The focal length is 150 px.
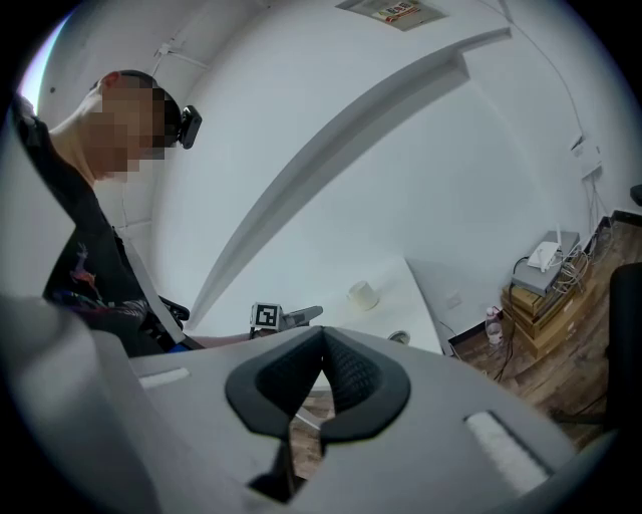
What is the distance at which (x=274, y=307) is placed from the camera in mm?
361

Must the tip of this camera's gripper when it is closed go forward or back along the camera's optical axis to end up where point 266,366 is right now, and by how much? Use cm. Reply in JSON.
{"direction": "back", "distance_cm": 4.9}

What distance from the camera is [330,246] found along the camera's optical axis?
33.49 inches

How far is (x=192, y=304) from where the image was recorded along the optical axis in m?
1.527

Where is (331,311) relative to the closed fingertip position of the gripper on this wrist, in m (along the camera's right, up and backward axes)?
(0.047, -0.254, -0.655)

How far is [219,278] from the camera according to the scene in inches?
52.35

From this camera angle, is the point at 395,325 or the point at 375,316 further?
the point at 375,316

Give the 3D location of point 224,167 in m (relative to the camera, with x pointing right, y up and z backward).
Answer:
(-0.639, 0.551, -0.796)

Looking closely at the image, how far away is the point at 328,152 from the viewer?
2.333ft

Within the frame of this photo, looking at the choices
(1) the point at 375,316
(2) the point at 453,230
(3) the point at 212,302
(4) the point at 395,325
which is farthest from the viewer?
(3) the point at 212,302

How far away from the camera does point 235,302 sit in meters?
1.346

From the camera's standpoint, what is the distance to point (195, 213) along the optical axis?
40.48 inches

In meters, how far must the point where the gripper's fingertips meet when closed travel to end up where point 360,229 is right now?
0.714

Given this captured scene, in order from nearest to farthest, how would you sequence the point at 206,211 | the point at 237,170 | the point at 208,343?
the point at 208,343 < the point at 237,170 < the point at 206,211

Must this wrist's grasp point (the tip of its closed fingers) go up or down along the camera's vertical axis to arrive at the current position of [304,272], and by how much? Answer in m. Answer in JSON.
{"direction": "down", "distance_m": 0.072}

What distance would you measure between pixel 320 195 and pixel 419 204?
19.96 inches

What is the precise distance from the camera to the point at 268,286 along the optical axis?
110.9 centimetres

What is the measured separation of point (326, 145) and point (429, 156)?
508 mm

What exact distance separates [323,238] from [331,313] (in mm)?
409

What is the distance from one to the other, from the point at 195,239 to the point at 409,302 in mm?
1592

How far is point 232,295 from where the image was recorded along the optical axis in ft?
4.362

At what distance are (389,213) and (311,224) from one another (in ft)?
1.392

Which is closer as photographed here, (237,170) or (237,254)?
(237,170)

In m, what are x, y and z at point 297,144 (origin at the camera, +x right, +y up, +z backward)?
(-0.120, 0.496, -0.600)

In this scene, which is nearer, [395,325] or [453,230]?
[395,325]

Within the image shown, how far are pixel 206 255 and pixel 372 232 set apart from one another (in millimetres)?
1286

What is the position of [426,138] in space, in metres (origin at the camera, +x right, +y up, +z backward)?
(0.489, 0.546, -0.536)
